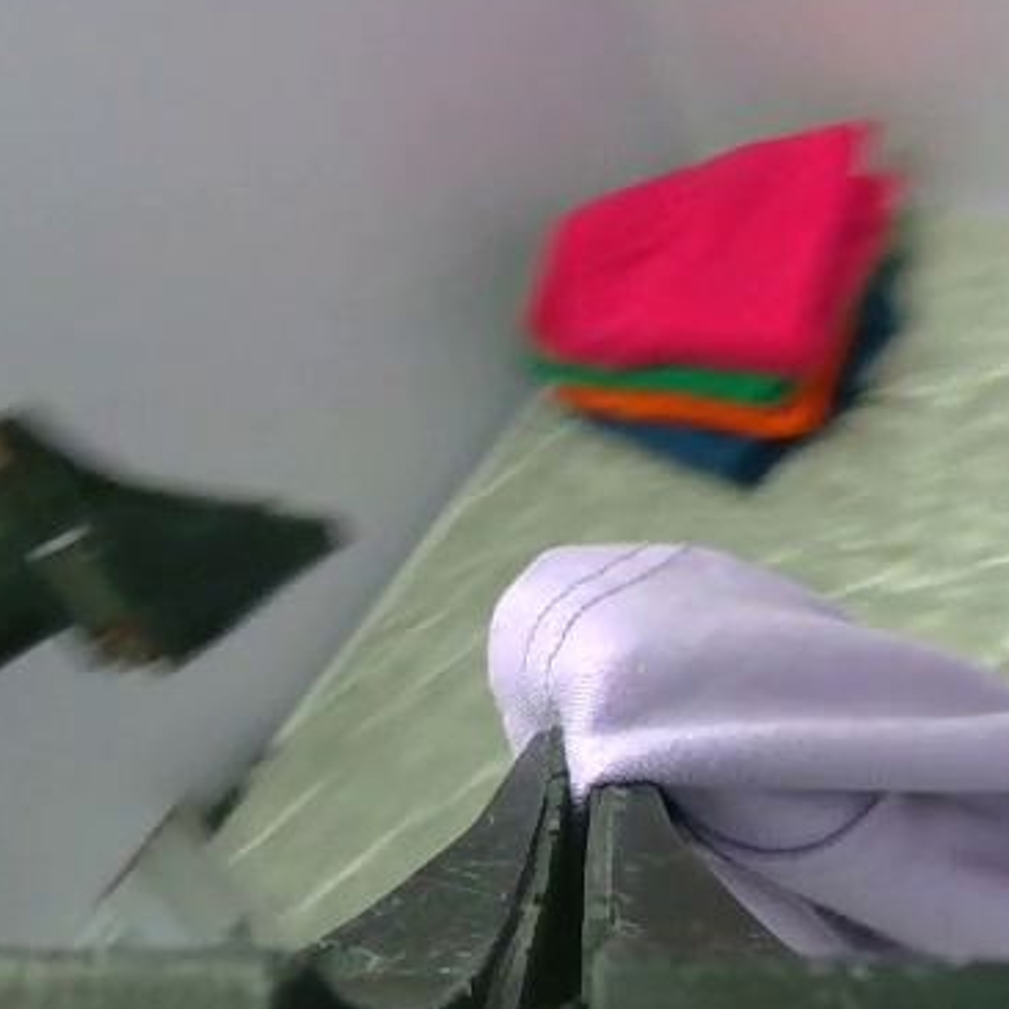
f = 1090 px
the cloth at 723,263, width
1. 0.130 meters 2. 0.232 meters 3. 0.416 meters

2

